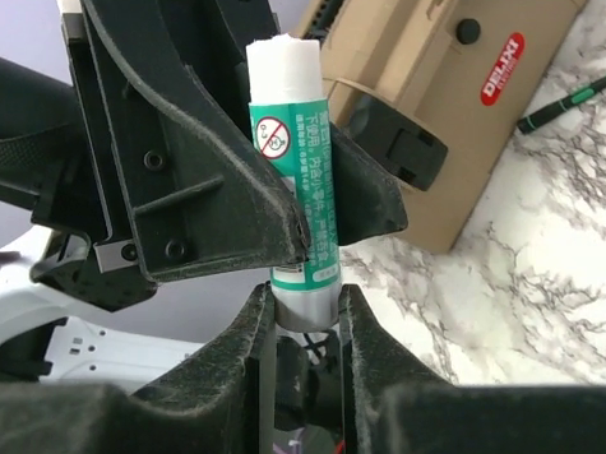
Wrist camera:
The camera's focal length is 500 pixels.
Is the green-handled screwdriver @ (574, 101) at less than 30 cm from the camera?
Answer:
Nope.
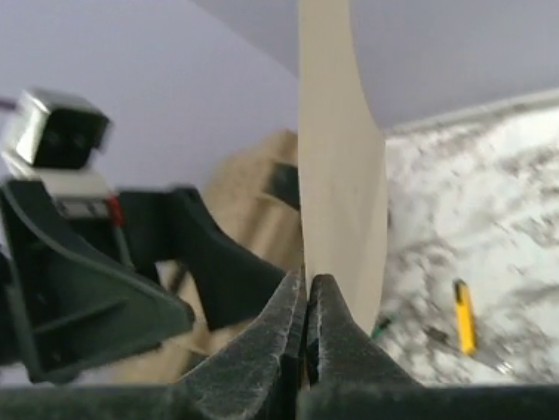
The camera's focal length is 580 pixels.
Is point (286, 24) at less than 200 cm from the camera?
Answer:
Yep.
